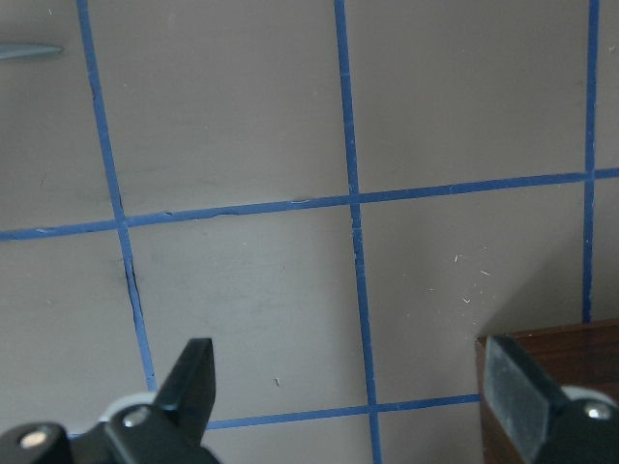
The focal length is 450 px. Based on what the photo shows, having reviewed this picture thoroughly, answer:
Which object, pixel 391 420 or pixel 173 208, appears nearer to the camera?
pixel 173 208

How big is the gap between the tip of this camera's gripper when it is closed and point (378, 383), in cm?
36.9

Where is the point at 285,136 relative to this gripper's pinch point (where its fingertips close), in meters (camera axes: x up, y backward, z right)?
(0.132, -0.288, -0.042)

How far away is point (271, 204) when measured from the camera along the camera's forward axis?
46.0cm

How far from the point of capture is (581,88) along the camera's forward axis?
441 mm

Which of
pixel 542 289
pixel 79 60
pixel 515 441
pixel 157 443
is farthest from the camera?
pixel 542 289

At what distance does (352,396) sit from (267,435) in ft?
0.35

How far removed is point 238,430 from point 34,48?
1.461 ft

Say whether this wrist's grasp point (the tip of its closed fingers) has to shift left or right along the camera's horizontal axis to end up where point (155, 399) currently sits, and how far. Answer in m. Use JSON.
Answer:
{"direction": "left", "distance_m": 0.049}

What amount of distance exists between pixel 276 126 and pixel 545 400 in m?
0.38

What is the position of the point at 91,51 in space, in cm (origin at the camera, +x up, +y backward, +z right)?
(17.1, -42.9, -21.5)

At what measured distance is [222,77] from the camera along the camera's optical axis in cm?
43.6

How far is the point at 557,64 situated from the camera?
1.432 feet

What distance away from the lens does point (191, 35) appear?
16.84 inches

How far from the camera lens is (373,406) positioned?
50.5cm

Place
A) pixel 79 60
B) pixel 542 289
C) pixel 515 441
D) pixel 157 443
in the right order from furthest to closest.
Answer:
1. pixel 542 289
2. pixel 79 60
3. pixel 515 441
4. pixel 157 443

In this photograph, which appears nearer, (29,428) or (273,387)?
(29,428)

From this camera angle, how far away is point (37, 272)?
0.47 m

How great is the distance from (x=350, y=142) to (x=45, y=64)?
0.30m

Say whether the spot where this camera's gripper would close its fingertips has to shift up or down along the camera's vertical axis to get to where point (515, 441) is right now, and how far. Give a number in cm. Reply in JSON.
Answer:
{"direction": "down", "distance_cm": 1.8}

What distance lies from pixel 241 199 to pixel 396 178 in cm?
15.8

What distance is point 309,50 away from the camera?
0.43 meters

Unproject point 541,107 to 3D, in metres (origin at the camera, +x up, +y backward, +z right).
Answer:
(0.121, -0.444, 0.221)

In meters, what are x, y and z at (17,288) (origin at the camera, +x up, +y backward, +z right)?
(-0.061, -0.474, -0.315)

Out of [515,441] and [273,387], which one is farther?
[273,387]

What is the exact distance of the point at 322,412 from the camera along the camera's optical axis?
0.51 metres

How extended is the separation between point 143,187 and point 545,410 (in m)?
0.43
